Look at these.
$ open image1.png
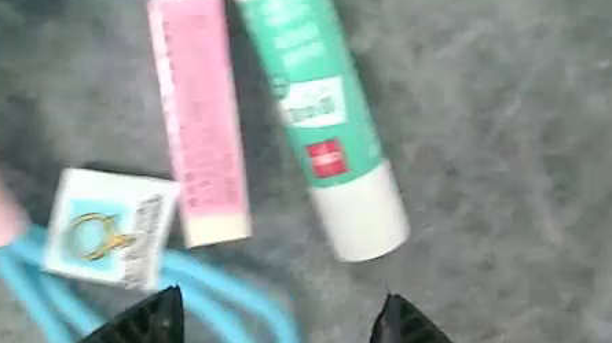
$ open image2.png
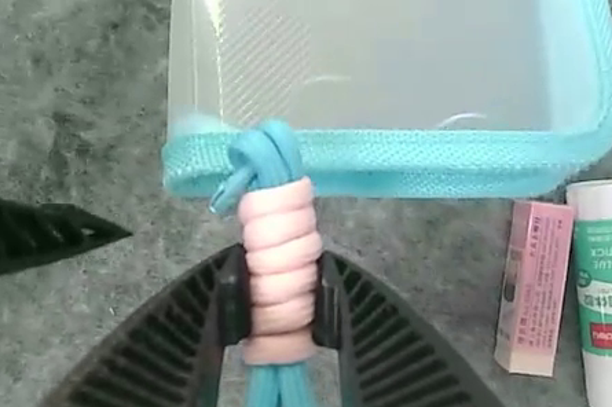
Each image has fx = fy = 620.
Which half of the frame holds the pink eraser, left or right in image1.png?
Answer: left
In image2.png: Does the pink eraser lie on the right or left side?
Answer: right
